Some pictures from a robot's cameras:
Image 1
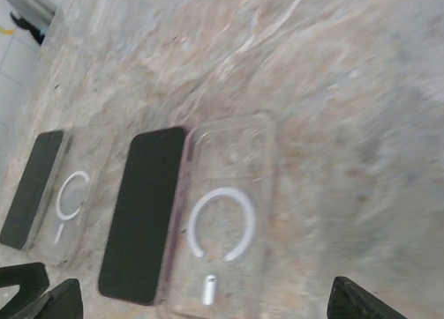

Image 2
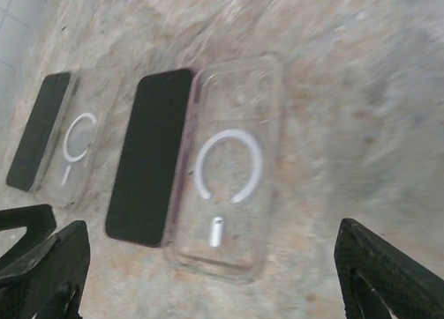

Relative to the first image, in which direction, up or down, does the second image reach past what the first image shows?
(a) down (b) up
(a)
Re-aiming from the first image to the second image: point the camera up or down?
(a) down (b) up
(a)
